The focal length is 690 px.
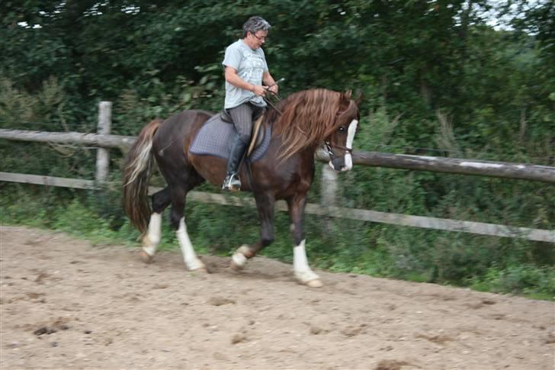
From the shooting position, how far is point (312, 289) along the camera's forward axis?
703 cm

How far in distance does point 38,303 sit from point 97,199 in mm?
3820

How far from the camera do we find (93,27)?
39.6 feet

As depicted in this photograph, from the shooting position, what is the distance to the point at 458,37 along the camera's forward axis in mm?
10898

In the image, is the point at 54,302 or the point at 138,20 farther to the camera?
the point at 138,20

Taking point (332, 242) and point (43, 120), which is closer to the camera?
point (332, 242)

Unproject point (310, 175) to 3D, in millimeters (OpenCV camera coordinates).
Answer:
(352, -105, 7355)

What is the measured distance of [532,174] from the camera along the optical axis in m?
7.38

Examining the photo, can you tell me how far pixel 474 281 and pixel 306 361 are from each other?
3171 mm

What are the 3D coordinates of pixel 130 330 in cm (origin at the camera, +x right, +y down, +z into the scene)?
(-118, 117, 557)

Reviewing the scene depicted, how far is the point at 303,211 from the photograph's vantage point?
7.37m

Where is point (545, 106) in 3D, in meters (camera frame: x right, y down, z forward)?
(3.83, -1.12, 9.91)

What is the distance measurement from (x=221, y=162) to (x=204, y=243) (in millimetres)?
1717

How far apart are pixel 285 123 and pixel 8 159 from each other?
5724mm

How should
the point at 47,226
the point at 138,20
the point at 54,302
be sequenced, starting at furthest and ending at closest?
the point at 138,20, the point at 47,226, the point at 54,302

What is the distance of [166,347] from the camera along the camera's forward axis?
5.23 meters

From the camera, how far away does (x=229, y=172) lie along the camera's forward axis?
7.29 metres

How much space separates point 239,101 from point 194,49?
455 cm

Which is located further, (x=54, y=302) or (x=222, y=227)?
(x=222, y=227)

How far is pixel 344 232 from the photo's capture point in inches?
329

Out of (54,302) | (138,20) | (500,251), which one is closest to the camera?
(54,302)

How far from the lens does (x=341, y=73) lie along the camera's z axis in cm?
1089

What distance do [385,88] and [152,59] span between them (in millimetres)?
3779
